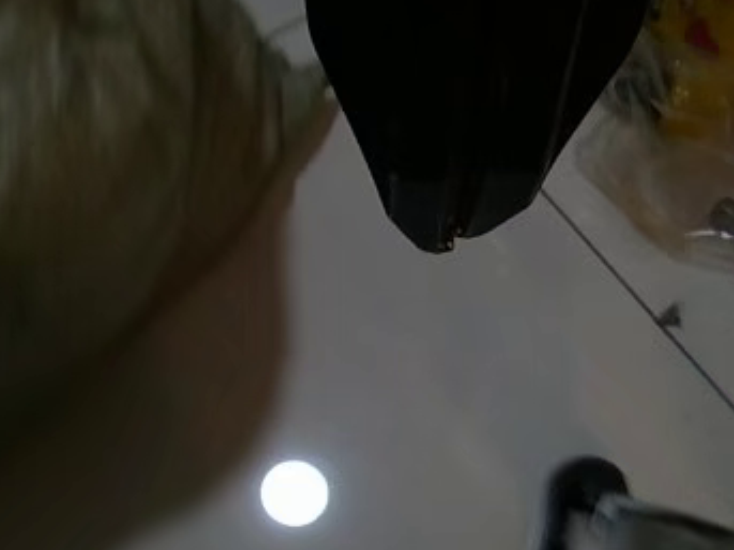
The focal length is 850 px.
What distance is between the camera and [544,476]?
620 mm

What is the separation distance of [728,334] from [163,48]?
1.547ft

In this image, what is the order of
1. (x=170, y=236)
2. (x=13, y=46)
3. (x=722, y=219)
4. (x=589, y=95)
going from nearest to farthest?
(x=589, y=95), (x=13, y=46), (x=170, y=236), (x=722, y=219)

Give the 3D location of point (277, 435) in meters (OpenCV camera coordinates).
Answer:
(-0.068, 0.123, 0.644)

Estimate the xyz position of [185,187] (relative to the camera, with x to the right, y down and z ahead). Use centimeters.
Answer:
(-10.6, -5.0, 50.0)

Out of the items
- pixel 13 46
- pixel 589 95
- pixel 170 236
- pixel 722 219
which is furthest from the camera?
pixel 722 219

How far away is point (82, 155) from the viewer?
0.409 meters

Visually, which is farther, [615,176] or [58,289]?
[615,176]

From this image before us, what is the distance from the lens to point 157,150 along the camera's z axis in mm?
455

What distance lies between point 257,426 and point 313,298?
113mm

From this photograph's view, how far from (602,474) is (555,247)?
0.618 feet

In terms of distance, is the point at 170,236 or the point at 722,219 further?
the point at 722,219

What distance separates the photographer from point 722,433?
62.9 centimetres

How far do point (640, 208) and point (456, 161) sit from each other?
2.128ft

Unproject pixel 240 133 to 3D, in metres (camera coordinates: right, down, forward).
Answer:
(-0.099, -0.110, 0.676)

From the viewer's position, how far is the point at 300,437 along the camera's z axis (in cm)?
64.2

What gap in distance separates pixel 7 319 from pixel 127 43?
151 mm

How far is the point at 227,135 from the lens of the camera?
656 millimetres

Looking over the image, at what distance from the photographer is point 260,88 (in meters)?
0.708

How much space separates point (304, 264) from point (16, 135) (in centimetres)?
33.7

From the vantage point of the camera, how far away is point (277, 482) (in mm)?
622

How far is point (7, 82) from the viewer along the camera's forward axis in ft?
1.260

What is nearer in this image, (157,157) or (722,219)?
(157,157)
